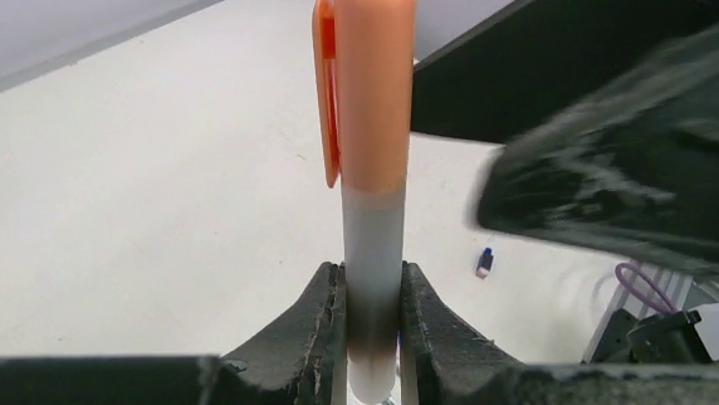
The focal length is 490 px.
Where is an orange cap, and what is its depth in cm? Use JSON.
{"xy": [363, 24], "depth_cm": 8.3}
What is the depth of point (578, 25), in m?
0.13
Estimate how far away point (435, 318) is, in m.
0.10
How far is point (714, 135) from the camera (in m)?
0.08
